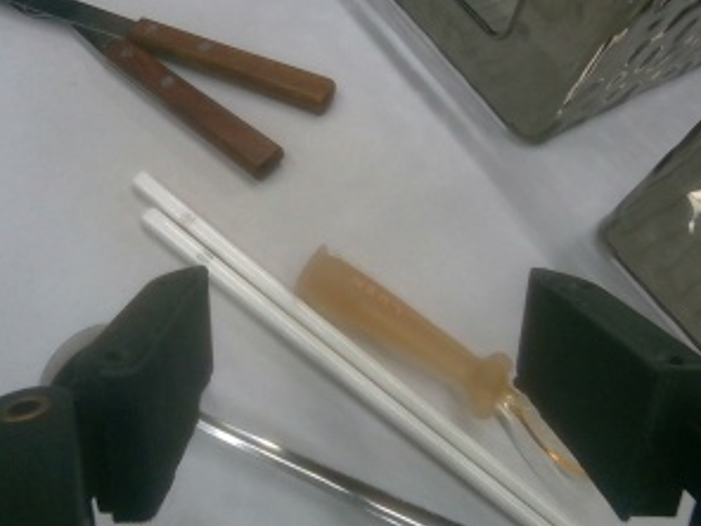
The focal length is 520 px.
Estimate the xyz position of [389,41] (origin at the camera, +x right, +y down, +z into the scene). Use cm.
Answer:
(1.9, -10.9, 25.5)

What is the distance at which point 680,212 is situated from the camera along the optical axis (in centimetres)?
17.6

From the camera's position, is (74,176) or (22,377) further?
(74,176)

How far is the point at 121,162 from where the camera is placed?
0.209m

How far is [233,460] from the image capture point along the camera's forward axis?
164mm

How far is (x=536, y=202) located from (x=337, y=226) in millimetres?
85

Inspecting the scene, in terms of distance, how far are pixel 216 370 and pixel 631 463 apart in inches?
5.26

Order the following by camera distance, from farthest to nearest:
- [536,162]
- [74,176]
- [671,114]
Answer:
1. [671,114]
2. [536,162]
3. [74,176]

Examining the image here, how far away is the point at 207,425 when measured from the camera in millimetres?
168

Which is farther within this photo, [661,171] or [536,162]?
[536,162]

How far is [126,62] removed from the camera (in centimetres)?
22.1

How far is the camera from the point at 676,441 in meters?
0.072

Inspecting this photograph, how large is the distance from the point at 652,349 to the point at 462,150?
6.59 inches

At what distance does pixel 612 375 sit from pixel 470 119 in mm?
180

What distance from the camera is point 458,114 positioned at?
0.238m

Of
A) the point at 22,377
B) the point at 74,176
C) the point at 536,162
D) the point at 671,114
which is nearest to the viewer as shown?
the point at 22,377

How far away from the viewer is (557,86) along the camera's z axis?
7.96 inches

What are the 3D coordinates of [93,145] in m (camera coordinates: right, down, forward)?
(-0.109, -0.050, 0.212)

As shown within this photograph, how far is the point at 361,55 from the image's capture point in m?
0.249

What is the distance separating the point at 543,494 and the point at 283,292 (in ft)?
0.364

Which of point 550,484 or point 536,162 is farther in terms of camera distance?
point 536,162

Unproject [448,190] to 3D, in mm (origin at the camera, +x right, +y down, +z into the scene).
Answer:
(41, -30, 219)

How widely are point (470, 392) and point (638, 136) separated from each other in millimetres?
153
